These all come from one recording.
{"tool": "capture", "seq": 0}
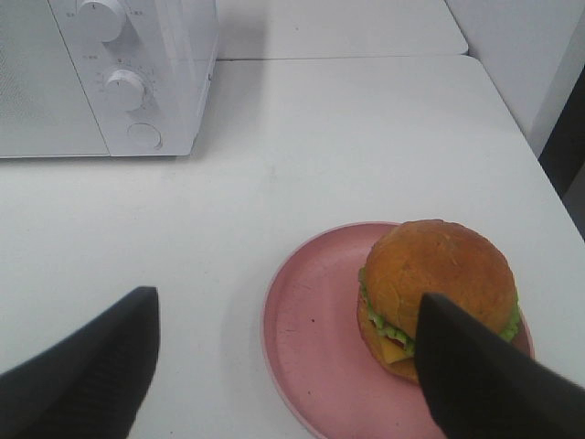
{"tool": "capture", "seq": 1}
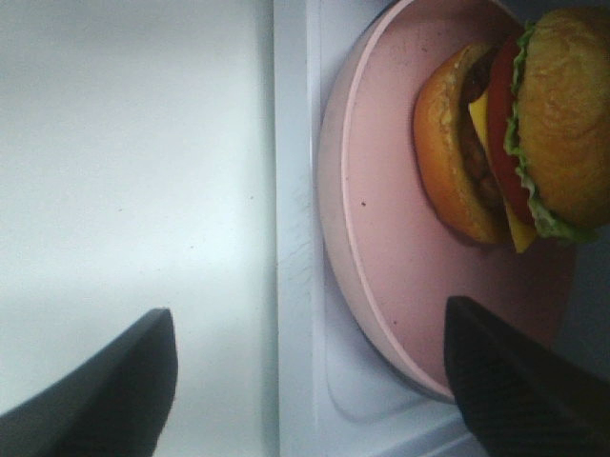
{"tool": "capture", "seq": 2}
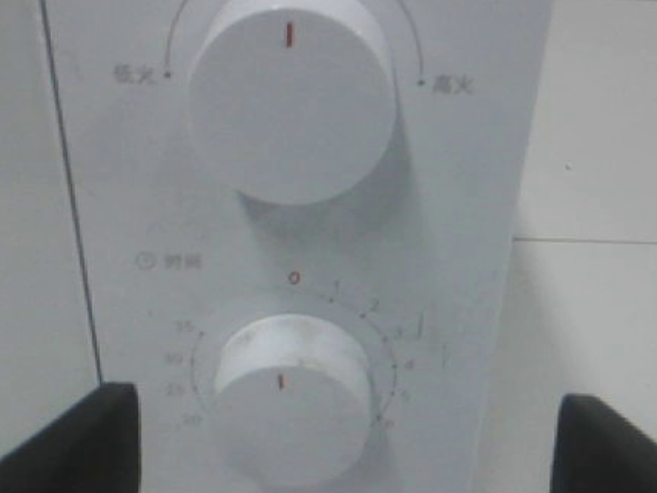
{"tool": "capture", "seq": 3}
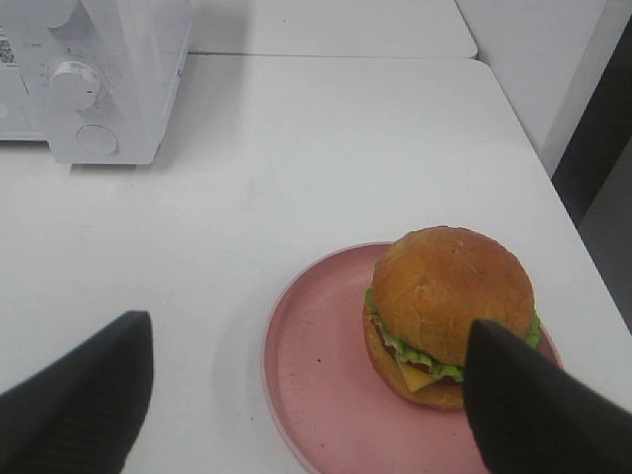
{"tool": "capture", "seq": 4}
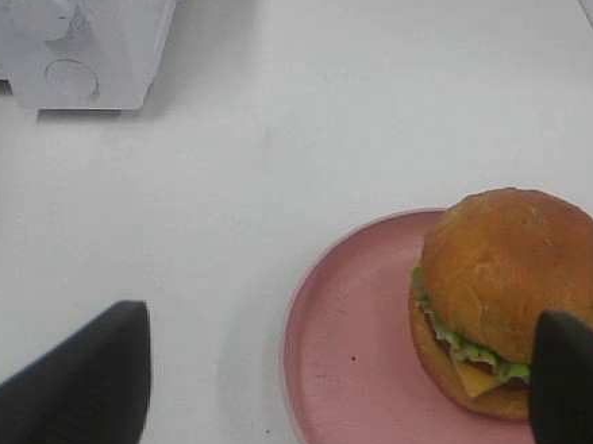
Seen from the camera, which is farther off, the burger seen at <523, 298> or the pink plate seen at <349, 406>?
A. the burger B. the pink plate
B
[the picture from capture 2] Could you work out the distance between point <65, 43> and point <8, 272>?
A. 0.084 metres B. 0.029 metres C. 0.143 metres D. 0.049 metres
D
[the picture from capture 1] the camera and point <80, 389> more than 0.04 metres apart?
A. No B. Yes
B
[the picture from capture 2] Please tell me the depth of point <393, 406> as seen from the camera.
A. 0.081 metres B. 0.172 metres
B
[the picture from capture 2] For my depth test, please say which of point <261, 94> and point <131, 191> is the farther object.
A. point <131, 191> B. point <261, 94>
A
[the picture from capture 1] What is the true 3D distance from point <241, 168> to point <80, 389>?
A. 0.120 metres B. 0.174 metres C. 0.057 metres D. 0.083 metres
B
